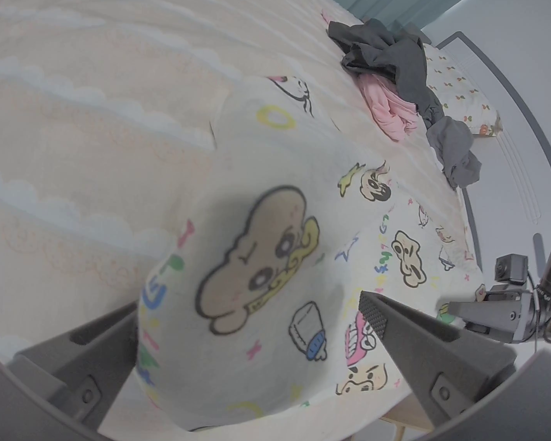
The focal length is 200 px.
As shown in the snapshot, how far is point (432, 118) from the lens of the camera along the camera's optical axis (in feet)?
1.827

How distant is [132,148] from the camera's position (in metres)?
0.093

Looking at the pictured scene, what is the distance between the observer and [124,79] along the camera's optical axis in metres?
0.093

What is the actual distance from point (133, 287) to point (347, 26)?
578 mm

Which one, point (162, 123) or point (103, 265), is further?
point (162, 123)

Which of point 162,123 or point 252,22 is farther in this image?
point 252,22

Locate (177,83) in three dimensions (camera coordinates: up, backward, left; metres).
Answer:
(0.098, -0.116, 0.071)

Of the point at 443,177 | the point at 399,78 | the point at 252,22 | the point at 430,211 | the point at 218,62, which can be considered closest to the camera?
the point at 218,62

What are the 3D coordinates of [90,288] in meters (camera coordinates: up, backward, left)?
(-0.032, -0.066, 0.079)

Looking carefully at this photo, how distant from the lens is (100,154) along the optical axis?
0.272 ft

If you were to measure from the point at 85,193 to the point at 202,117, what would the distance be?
0.289 ft

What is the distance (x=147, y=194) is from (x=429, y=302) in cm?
22.6

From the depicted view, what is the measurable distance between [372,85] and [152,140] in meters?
0.360

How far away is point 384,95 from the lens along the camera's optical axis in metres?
0.279

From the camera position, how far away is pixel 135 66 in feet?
0.324

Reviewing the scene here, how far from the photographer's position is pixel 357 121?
24.9 cm

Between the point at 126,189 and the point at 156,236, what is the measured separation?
0.030 metres

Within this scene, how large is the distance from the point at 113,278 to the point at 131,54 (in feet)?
0.514

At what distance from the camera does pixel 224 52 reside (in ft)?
0.489

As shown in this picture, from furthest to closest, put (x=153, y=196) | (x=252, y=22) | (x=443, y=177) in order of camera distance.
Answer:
1. (x=443, y=177)
2. (x=252, y=22)
3. (x=153, y=196)

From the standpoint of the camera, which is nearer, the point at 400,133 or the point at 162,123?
the point at 162,123

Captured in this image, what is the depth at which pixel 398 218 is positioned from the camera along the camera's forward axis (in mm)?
163

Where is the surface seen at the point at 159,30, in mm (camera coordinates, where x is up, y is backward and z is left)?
(169, -114, 104)
